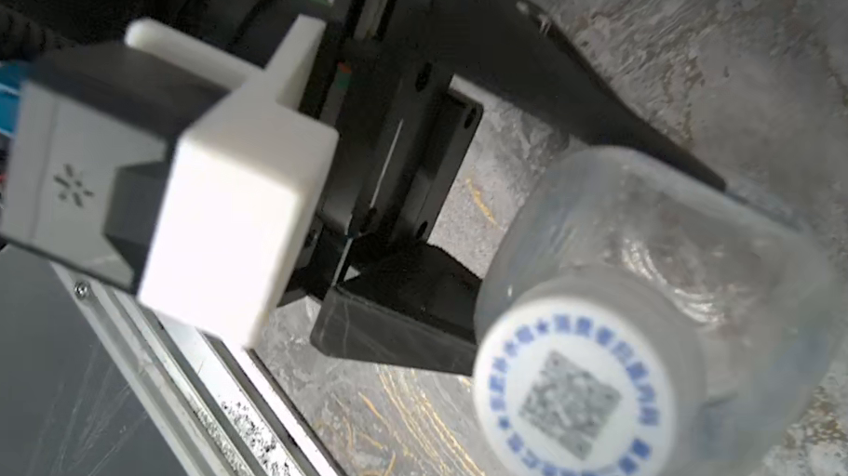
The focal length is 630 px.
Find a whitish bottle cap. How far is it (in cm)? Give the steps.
Location: (587, 386)
Opposite edges: (509, 470), (667, 303)
Apparent span = √((667 - 509)² + (470 - 303)²) = 230 px
Physical span ≈ 3.3 cm
Distance = focal length × physical span / apparent span = 630 × 3.3 / 230 = 9.0 cm
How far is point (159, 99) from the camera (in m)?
0.098
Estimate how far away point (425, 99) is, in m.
0.167
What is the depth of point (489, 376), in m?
0.095
